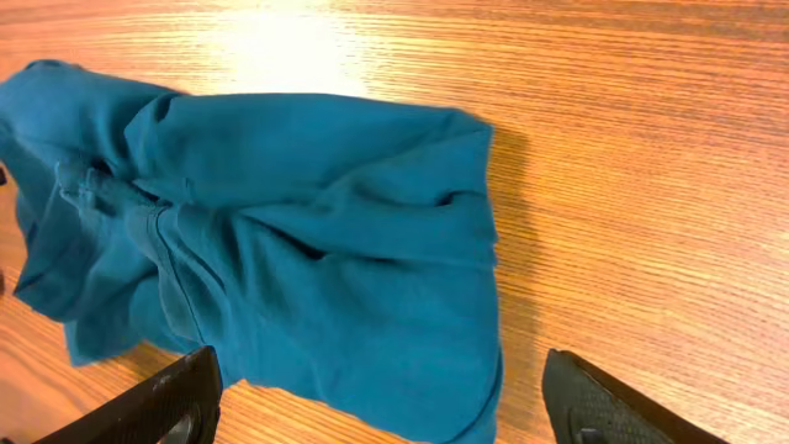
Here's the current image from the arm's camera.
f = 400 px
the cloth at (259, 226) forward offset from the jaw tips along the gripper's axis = 0.171 meters
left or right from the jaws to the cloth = left
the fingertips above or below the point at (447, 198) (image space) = below
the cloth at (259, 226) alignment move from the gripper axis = left 0.089 meters, down 0.044 meters
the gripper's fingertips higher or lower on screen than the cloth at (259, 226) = lower
